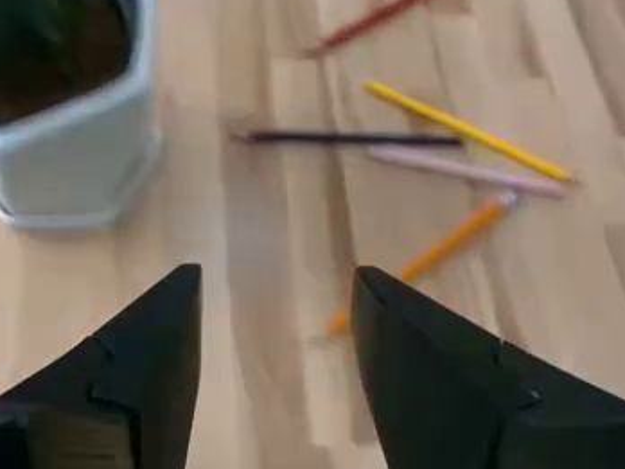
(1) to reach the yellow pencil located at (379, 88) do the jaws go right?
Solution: yes
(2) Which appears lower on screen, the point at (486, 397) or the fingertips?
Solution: the point at (486, 397)
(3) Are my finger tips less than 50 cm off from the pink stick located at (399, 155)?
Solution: yes
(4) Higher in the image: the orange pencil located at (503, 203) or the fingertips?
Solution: the orange pencil located at (503, 203)
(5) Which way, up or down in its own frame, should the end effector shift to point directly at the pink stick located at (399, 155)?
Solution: down
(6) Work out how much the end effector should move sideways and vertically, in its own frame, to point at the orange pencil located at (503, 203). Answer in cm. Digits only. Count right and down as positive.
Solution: 18.5, 9.5
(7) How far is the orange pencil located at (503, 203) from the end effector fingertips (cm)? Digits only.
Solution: 36.3
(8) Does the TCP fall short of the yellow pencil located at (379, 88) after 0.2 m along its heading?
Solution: yes
